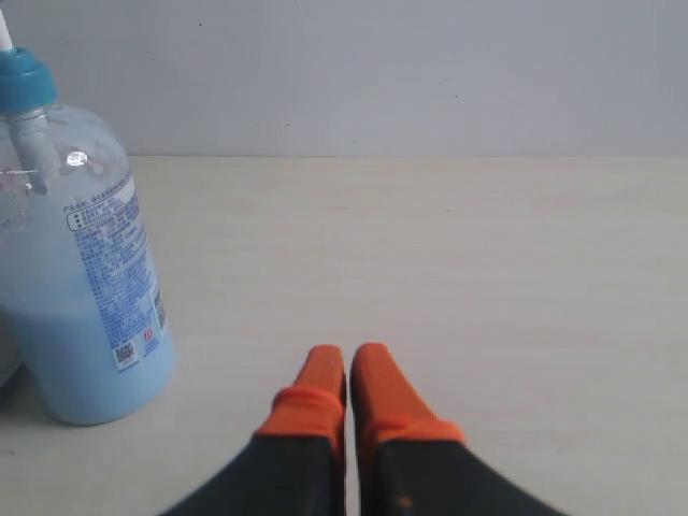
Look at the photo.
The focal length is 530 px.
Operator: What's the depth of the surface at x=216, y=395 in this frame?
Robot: about 354 millimetres
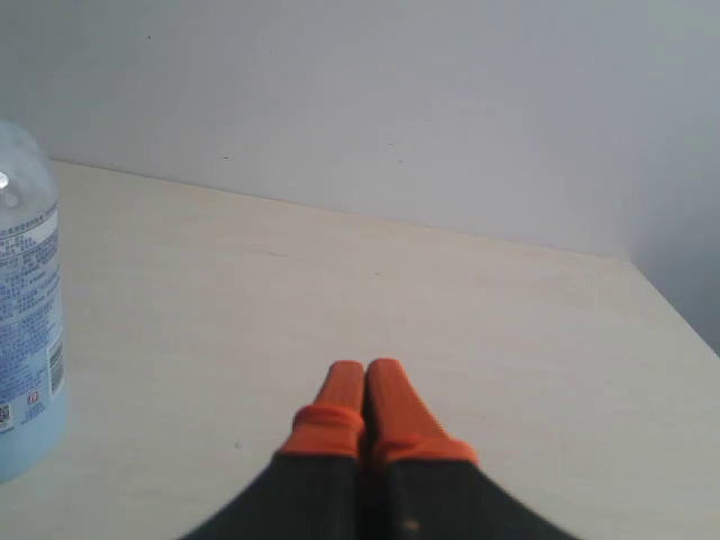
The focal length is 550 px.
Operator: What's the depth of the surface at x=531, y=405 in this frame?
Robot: about 449 millimetres
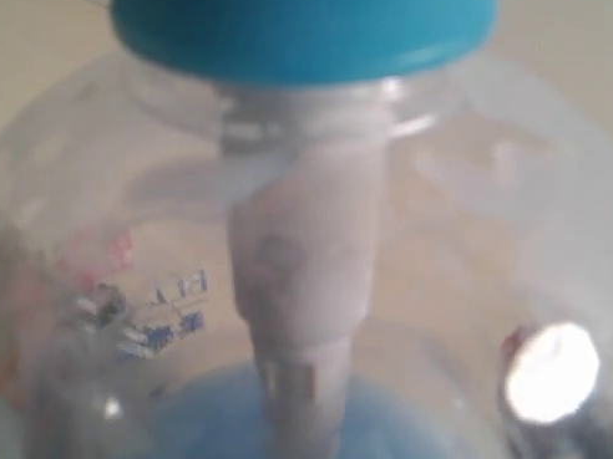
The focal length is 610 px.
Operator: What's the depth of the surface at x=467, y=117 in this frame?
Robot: about 411 millimetres
